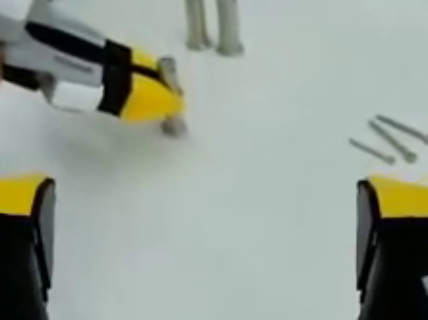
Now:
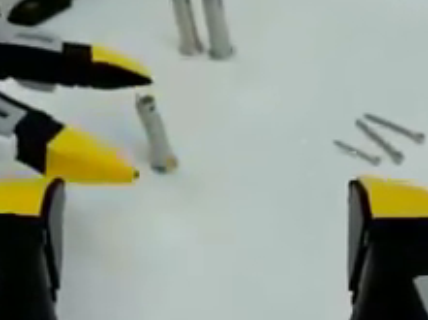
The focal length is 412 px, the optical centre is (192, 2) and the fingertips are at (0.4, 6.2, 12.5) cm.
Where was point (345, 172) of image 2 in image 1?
[357, 170]
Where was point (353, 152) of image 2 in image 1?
[367, 150]
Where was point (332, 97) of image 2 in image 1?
[339, 98]
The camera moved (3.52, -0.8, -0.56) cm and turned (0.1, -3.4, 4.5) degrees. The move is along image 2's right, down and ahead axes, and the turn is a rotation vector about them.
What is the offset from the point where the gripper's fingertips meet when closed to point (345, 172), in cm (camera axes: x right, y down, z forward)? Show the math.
Match in image 1: (357, 170)
Lens distortion: too large to triangulate
Estimated depth ≈ 24.2 cm
Right of the camera ≈ 10.1 cm
Down from the camera ≈ 11.2 cm
From the fingertips = (right, down, depth) − fingertips = (10.1, 11.2, 24.2) − (0.4, 6.2, 12.5) = (9.7, 5.0, 11.7) cm
Between the fingers? no
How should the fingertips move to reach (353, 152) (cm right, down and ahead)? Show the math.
Match in image 1: (367, 150)
Lens distortion: too large to triangulate
Estimated depth ≈ 25.6 cm
Right of the camera ≈ 11.1 cm
Down from the camera ≈ 10.3 cm
From the fingertips = (right, down, depth) − fingertips = (11.1, 10.3, 25.6) − (0.4, 6.2, 12.5) = (10.7, 4.1, 13.1) cm
Between the fingers? no
